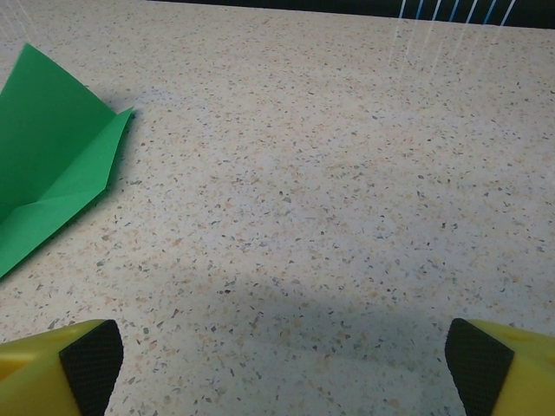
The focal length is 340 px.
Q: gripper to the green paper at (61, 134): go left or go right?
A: left
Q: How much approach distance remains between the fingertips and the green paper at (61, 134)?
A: around 16.0 centimetres
